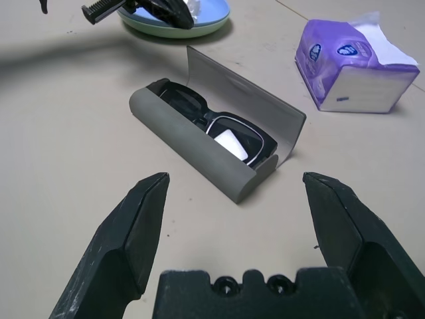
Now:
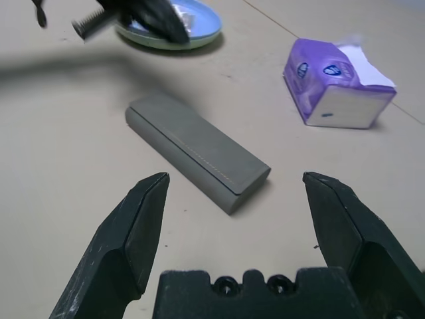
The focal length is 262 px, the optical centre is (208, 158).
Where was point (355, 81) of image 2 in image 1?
[373, 60]
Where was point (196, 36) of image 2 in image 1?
[203, 23]
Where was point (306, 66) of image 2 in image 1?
[319, 47]
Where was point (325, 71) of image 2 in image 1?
[339, 51]
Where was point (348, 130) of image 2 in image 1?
[365, 115]
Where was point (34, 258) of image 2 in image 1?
[35, 248]
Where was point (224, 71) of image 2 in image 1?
[233, 58]
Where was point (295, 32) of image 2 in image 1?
[307, 17]
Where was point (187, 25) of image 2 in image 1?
[193, 11]
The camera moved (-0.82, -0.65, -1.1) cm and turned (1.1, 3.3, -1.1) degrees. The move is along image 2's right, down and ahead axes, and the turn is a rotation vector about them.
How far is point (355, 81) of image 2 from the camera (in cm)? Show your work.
Match in image 1: (373, 60)
Lens distortion: small
Without the rotation = (373, 60) rotated by (-1.1, -3.3, 1.1) degrees = (353, 72)
Parallax in y = 72 - 81 = -9 px, too small to triangulate
Estimated depth ≈ 29.7 cm
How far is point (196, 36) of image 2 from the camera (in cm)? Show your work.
Match in image 1: (203, 23)
Lens distortion: small
Without the rotation = (203, 23) rotated by (-1.1, -3.3, 1.1) degrees = (191, 29)
Parallax in y = 29 - 36 = -7 px, too small to triangulate
Estimated depth ≈ 39.0 cm
